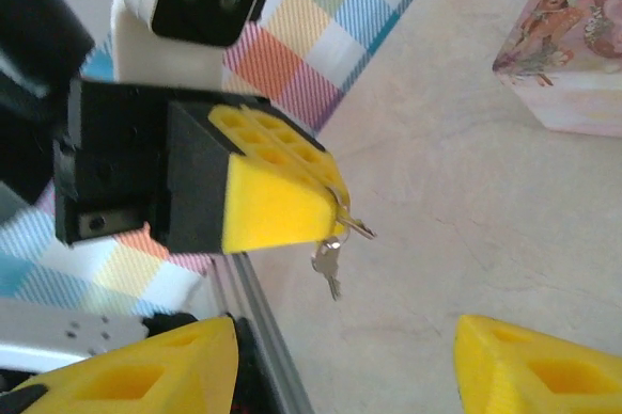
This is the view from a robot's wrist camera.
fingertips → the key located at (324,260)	2.3 inches.
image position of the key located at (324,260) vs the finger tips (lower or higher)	Higher.
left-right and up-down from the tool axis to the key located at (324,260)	Left: 0.2 inches; down: 0.8 inches.
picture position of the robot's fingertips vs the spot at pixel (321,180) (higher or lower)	Lower.
